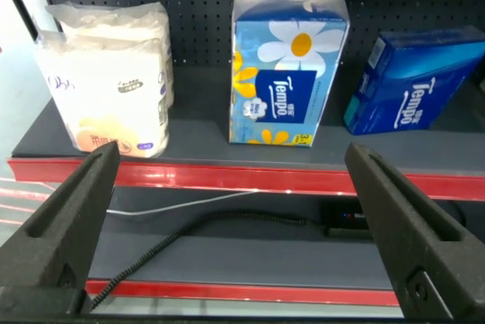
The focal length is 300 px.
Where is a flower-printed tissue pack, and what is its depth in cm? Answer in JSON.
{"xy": [290, 31], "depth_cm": 34.9}
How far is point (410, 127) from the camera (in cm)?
50.0
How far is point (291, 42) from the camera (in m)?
0.357
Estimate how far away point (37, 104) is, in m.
1.342
